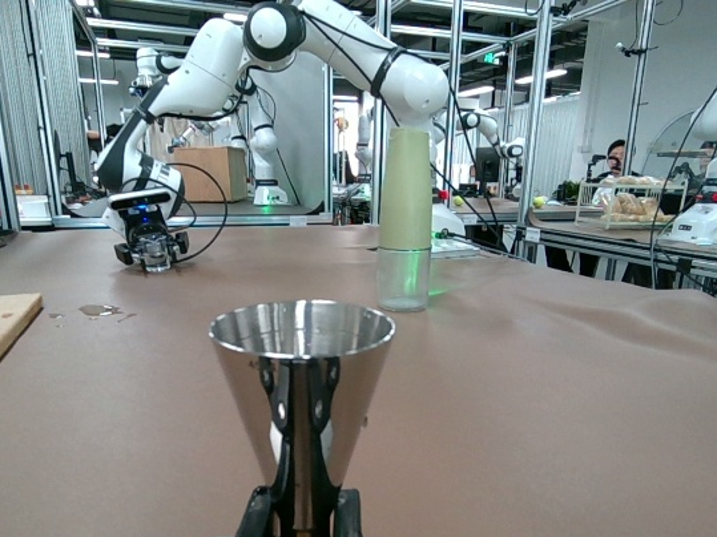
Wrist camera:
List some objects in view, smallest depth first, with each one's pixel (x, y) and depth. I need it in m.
- light green cylinder: [406, 204], 0.666 m
- glass cup: [403, 275], 0.691 m
- white wire basket: [623, 202], 1.895 m

